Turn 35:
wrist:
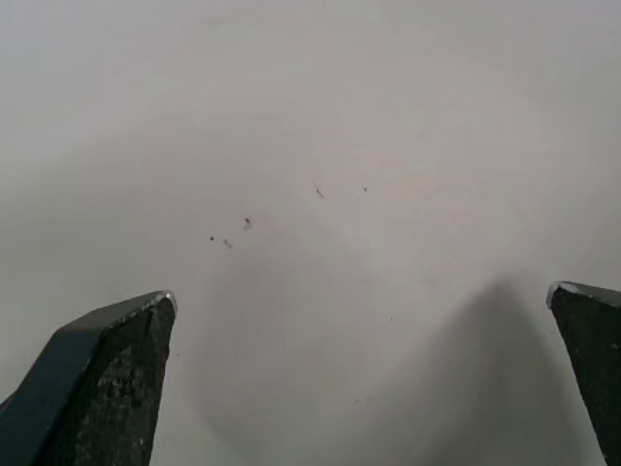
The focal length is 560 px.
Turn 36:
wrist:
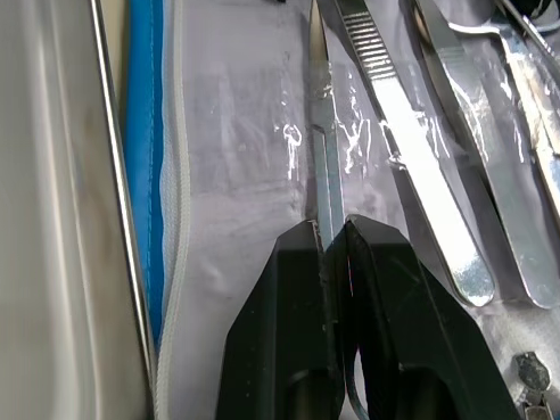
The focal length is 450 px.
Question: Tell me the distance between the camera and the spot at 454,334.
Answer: 6.3 centimetres

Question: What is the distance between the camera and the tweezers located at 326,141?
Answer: 11.7 centimetres

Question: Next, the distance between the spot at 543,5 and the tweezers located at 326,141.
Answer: 9.1 centimetres

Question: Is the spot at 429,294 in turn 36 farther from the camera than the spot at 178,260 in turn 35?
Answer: no

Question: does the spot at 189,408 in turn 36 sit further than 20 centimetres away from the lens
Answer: no

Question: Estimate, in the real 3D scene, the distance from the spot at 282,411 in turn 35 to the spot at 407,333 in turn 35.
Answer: 2.9 centimetres

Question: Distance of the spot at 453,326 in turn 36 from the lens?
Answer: 6.4 centimetres

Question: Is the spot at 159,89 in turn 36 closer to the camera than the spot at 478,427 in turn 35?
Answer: no

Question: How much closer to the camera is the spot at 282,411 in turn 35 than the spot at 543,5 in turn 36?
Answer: 3.6 centimetres

